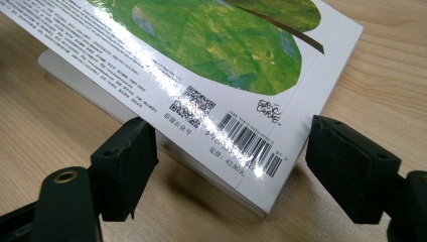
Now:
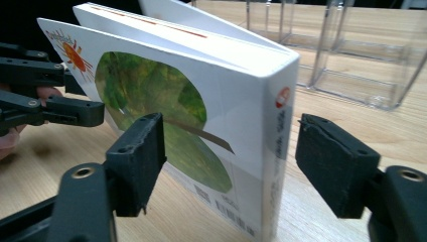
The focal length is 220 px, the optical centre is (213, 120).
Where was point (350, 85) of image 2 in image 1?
out of view
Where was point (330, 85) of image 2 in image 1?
out of view
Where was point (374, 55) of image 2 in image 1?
out of view
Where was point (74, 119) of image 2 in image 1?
moved
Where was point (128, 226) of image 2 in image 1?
hidden
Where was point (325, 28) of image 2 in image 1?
out of view
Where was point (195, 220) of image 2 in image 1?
hidden
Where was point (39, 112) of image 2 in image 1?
moved
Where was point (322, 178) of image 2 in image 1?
on the gripper
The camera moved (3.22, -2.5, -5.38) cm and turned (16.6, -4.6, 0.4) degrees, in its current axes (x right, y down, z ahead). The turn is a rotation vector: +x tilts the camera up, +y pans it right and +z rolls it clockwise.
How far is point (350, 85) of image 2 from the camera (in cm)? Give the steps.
Same point in image 1: out of view, so can't triangulate
Depth by eye ~ 24.7 cm
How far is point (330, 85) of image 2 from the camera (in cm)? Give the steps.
Same point in image 1: out of view, so can't triangulate
Depth by eye ~ 25.2 cm
